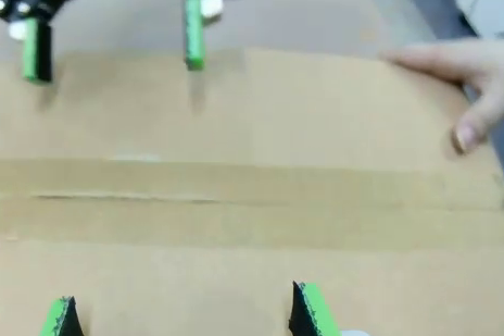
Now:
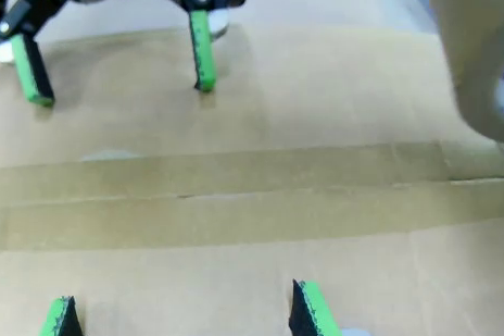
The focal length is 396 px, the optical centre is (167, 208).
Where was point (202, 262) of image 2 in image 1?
[208, 263]
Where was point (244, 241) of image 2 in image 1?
[249, 247]
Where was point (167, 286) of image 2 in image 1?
[173, 282]
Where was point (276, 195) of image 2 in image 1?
[282, 207]
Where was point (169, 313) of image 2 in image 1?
[173, 307]
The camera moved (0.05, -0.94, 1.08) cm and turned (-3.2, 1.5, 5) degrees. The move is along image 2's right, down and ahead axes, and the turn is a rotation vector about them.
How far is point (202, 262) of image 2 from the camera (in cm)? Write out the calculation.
Same point in image 1: (208, 263)
Lens distortion: small
Without the rotation = (208, 263) rotated by (3.2, -1.5, -5) degrees = (201, 237)
Shift in y = 237 - 262 = -25 px
Pixels from centre = 237 - 208 = 29 px
Depth = (focal length * move down - pixels from centre * move ahead) / shift = (396 * (-0.94) - 29 * 1.08) / (-25) = (-372.24 - 31.32) / (-25) = -403.56 / (-25) = 16.1 cm
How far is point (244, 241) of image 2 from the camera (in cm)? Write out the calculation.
Same point in image 1: (249, 247)
Lens distortion: small
Without the rotation = (249, 247) rotated by (3.2, -1.5, -5) degrees = (240, 218)
Shift in y = 218 - 241 = -23 px
Pixels from centre = 218 - 208 = 10 px
Depth = (focal length * move down - pixels from centre * move ahead) / shift = (396 * (-0.94) - 10 * 1.08) / (-23) = (-372.24 - 10.8) / (-23) = -383.04 / (-23) = 16.7 cm
